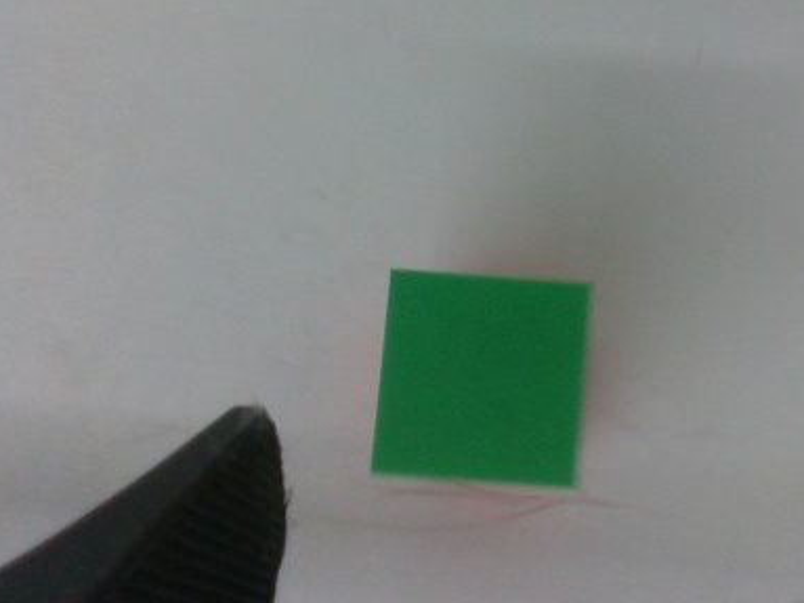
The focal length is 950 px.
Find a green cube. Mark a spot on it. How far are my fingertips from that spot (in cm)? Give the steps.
Where the fingertips would meet: pixel (571, 476), depth: about 11.9 cm
Green cube: pixel (481, 375), depth: about 23.8 cm
Ahead = object depth - fingertip depth = 23.8 - 11.9 = 11.9 cm
Right of the fingertips: about -1.6 cm
Down from the fingertips: about 0.7 cm
Distance = sqrt(ahead^2 + right^2 + down^2) = sqrt(11.9^2 + (-1.6)^2 + 0.7^2) = 12.0 cm
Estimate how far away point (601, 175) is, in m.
0.346
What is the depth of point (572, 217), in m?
0.343
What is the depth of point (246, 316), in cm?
33.5
